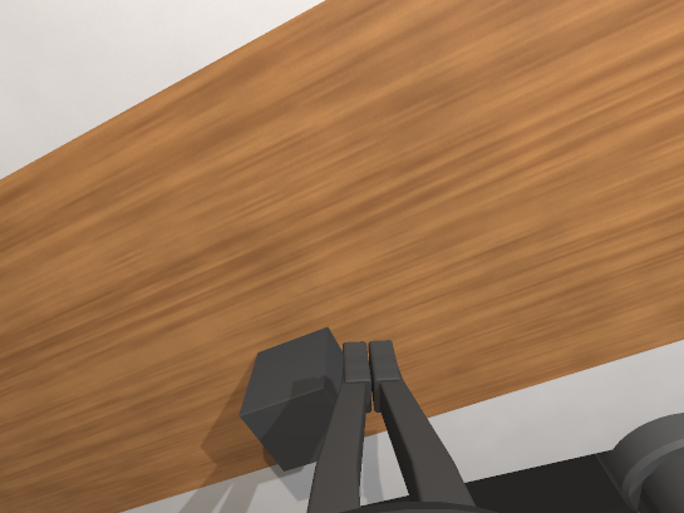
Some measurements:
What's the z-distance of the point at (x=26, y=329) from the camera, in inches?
9.5
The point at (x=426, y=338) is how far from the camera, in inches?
9.5
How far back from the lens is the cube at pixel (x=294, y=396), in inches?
7.8
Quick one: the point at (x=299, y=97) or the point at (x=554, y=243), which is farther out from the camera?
point at (x=554, y=243)
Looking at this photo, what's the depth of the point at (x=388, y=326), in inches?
9.3
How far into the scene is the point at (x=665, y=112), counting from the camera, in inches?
7.1
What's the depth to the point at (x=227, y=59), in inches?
6.7
